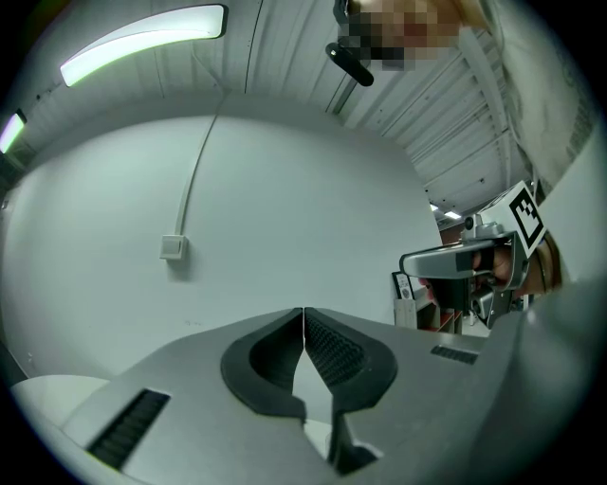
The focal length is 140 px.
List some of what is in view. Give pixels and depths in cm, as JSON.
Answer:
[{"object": "wall switch", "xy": [171, 247], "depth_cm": 39.8}]

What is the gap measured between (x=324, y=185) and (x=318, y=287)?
0.533 m

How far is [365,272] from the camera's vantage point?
690 millimetres

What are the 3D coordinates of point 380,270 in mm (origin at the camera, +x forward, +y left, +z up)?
(730, -427, -157)

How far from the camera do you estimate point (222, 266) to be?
48.4 centimetres

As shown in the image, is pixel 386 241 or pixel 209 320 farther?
pixel 386 241

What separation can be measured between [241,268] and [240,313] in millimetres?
164

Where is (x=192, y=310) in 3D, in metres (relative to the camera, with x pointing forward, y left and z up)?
(0.406, 0.397, -0.244)

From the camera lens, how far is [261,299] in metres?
0.500

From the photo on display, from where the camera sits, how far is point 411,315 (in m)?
0.590

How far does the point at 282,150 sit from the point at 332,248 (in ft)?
1.997

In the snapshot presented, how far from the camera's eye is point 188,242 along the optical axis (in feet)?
1.505

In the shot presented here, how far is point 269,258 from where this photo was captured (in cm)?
55.2

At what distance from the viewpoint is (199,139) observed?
568mm

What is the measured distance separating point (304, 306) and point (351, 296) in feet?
0.764

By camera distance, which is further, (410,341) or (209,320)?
(209,320)

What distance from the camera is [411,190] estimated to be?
3.686ft

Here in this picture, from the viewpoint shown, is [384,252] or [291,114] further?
[291,114]
